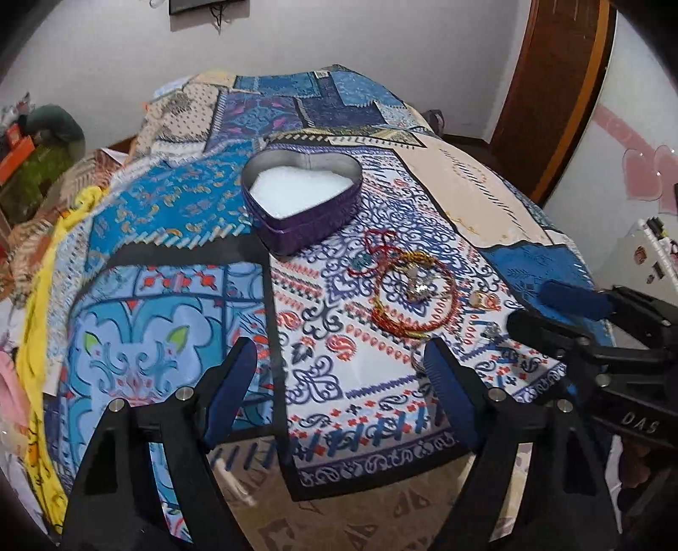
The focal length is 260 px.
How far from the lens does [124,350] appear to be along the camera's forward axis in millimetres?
116

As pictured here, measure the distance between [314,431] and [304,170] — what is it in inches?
7.99

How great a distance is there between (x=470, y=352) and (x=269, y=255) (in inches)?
6.06

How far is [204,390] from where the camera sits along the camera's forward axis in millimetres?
69

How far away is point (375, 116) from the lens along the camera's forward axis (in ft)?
1.906

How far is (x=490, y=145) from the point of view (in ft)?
5.750

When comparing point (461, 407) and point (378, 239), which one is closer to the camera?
point (461, 407)

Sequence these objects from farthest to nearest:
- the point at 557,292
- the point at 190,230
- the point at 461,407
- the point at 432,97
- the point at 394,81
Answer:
the point at 432,97
the point at 394,81
the point at 190,230
the point at 557,292
the point at 461,407

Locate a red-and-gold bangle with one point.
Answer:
(418,297)

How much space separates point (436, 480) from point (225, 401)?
93 millimetres

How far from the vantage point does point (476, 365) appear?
127mm

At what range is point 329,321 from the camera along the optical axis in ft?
0.497

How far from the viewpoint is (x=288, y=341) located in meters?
0.149

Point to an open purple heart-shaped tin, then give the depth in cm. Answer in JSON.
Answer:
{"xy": [303, 199], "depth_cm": 19.3}

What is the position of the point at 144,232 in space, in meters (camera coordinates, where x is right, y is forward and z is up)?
(-0.167, 0.174, 0.035)

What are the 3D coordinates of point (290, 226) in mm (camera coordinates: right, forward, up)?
(-33, 167, 31)

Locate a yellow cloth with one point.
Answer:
(43, 297)

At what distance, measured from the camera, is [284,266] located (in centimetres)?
18.7

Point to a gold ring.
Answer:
[479,299]

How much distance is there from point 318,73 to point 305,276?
0.807m

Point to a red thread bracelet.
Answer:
(373,250)

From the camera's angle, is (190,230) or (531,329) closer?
(531,329)

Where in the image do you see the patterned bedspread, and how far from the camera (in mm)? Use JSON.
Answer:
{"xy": [170, 297], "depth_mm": 140}
